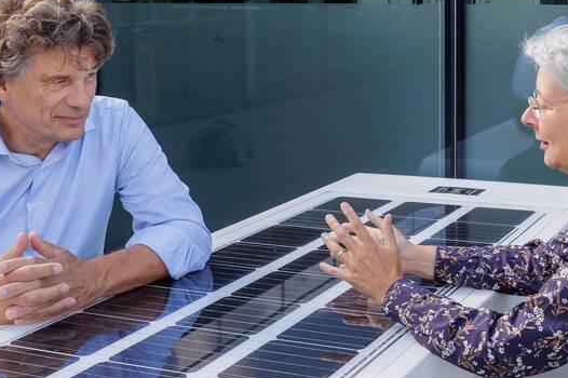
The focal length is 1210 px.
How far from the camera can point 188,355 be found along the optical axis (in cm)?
203

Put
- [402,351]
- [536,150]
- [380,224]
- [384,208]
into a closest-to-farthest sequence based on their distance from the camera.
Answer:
[402,351] → [380,224] → [384,208] → [536,150]

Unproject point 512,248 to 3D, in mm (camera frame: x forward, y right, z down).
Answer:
(2601, 493, 129)

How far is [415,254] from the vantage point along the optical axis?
8.55 ft

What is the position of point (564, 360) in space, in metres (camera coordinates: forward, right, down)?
(2.05, 0.48, 0.29)

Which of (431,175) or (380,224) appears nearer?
(380,224)

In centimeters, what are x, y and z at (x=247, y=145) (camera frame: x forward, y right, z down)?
(653, -20, -24)

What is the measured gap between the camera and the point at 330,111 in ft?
20.8

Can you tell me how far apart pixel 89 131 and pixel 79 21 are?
33 cm

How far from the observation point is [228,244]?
9.86 feet

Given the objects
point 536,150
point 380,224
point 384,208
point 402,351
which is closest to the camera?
point 402,351

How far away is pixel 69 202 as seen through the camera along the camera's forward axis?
2.86 m

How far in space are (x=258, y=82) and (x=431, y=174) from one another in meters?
1.04

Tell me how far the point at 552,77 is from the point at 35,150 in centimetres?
123

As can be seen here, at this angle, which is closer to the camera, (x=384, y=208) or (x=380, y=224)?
(x=380, y=224)

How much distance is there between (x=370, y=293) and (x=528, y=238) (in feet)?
2.33

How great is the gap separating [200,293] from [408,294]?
493mm

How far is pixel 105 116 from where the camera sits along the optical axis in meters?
2.94

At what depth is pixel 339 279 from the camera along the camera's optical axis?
255 centimetres

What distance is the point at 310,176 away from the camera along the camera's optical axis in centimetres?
640

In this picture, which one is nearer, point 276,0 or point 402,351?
point 402,351

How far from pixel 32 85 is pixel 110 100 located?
1.26ft

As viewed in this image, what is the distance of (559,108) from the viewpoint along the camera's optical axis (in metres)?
2.20
